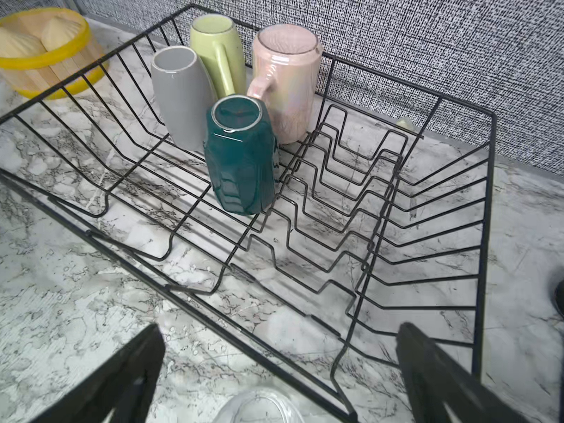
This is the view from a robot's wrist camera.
Input: If this photo were rotated 180 degrees, which would then sit nearer the bottom edge, the dark teal mug at (x=240, y=144) or the tall pale pink mug at (x=287, y=46)?
Output: the tall pale pink mug
Input: Which direction, left or right, in the image should the grey mug at (x=181, y=81) be carried to place it onto the tall pale pink mug at (x=287, y=46)?
Output: right
Input: Which side of the tall pale pink mug at (x=287, y=46), right or left from the camera's view, can a gripper come in from sideways with no risk of bumping the grey mug at (x=181, y=81)?
Output: right
